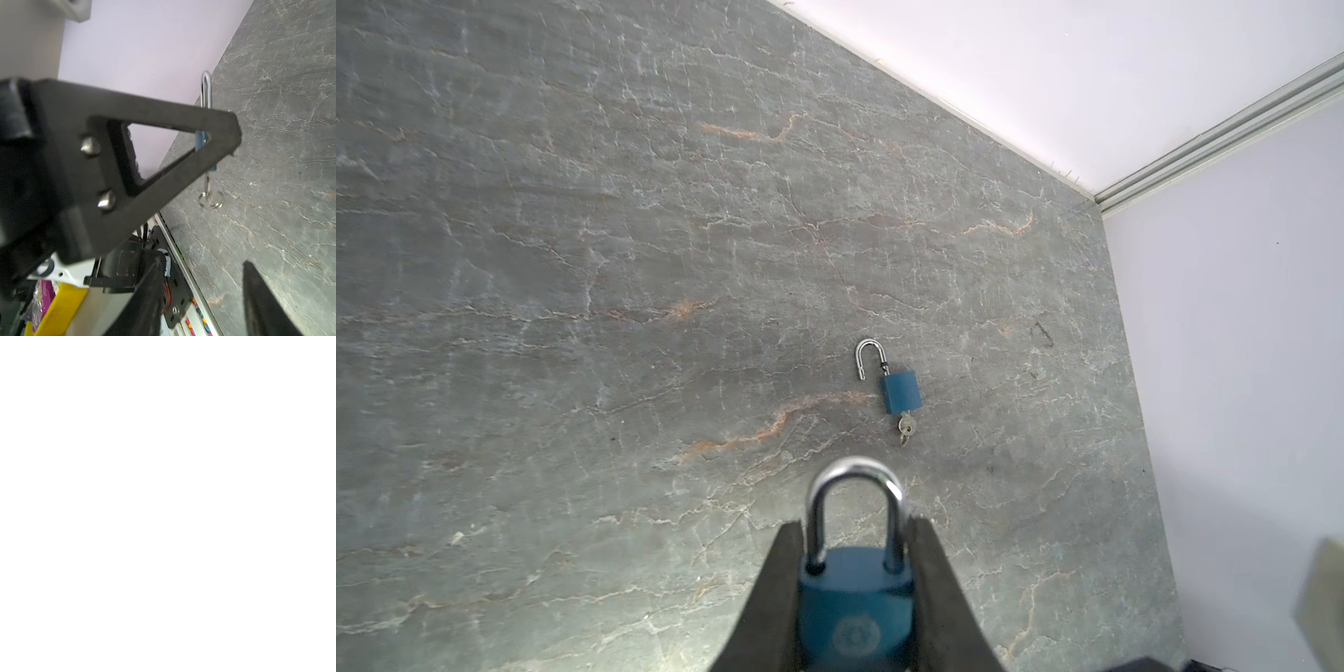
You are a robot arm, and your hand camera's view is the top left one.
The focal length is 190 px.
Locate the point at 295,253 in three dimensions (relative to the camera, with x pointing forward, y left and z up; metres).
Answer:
(0.232, -0.167, -0.106)

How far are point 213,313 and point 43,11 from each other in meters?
0.372

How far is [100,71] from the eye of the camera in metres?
0.536

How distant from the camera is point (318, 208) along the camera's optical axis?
22.6 centimetres

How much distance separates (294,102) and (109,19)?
46.9 centimetres

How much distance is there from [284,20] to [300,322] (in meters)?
0.524

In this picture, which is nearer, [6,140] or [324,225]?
[6,140]

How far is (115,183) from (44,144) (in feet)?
0.092

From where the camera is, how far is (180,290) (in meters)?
0.365

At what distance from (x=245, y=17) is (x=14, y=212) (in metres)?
0.671

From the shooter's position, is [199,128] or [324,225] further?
[324,225]

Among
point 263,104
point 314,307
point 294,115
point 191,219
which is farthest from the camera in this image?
point 191,219

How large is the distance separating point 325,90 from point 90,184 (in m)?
0.354

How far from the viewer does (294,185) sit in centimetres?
26.0

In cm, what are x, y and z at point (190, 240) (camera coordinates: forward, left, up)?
(40.2, -4.9, -13.9)

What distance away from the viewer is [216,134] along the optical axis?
8.5 centimetres

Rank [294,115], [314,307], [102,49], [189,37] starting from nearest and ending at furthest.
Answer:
1. [314,307]
2. [294,115]
3. [102,49]
4. [189,37]

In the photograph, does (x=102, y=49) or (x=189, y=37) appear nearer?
(x=102, y=49)

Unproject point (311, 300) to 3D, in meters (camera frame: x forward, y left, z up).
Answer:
(0.205, -0.167, -0.145)

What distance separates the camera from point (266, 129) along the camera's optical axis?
0.334m

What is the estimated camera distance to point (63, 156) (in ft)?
0.255

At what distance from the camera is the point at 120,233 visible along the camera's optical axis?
8.5cm

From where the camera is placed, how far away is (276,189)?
0.921 ft
